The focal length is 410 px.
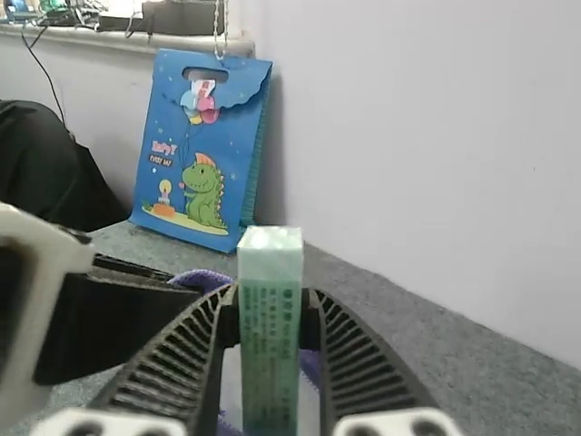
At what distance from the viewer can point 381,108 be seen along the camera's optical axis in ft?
1.534

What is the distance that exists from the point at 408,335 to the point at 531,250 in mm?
148

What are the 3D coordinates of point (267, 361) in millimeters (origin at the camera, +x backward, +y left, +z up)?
(-125, 10, -44)

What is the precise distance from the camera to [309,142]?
0.546m

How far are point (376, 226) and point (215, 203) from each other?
0.222 meters

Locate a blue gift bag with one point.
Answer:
(204, 151)

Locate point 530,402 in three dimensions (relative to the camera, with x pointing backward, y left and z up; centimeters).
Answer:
(-36.1, -20.4, -16.2)

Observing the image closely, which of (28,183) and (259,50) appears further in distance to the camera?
(28,183)

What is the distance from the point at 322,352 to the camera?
3.85 inches

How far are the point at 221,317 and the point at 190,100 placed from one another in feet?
1.688

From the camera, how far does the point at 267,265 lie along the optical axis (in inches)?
4.62

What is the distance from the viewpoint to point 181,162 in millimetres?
584

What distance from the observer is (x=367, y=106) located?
0.478 m

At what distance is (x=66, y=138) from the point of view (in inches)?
27.84

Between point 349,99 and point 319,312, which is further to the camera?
point 349,99

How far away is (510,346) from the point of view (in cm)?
42.1

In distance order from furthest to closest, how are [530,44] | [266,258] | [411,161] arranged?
[411,161] → [530,44] → [266,258]

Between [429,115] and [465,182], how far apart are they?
0.259ft
